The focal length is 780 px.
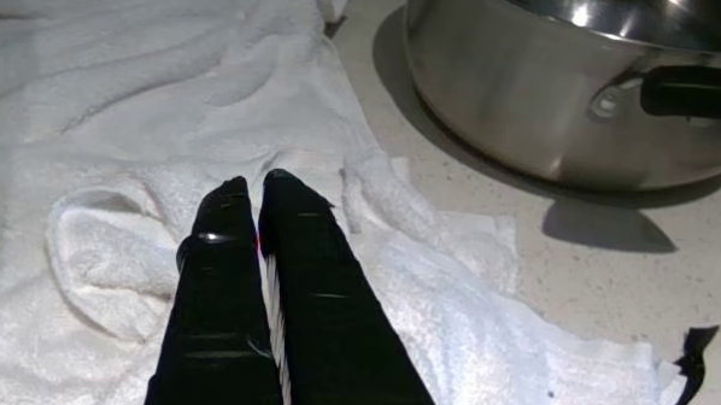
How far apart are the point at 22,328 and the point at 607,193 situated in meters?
0.351

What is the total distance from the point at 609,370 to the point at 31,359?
0.884 ft

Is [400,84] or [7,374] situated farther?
[400,84]

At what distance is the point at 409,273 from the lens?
0.374 metres

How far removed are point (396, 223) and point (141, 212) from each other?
135 mm

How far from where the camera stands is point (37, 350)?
329 mm

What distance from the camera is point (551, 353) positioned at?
1.288 ft

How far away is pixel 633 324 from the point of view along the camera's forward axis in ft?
1.425

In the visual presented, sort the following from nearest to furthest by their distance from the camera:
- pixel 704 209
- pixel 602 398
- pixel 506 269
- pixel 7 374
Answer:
1. pixel 7 374
2. pixel 602 398
3. pixel 506 269
4. pixel 704 209

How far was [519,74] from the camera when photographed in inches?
18.11

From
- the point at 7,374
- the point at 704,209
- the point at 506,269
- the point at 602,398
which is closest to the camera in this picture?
the point at 7,374

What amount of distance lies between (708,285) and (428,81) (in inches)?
7.73

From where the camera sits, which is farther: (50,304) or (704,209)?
(704,209)

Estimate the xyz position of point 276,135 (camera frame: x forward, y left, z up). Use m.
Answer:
(0.482, 0.053, 0.041)

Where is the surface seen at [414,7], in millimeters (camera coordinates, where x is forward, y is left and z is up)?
(528, -32, 126)

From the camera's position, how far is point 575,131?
0.464 metres

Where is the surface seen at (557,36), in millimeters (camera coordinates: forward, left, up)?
(435, -99, 86)

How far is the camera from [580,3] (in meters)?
0.616

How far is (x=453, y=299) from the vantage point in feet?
1.213

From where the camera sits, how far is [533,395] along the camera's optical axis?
14.30 inches

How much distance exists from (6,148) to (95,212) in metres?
0.081

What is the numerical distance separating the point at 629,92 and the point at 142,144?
0.268 m

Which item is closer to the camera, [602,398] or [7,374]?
[7,374]
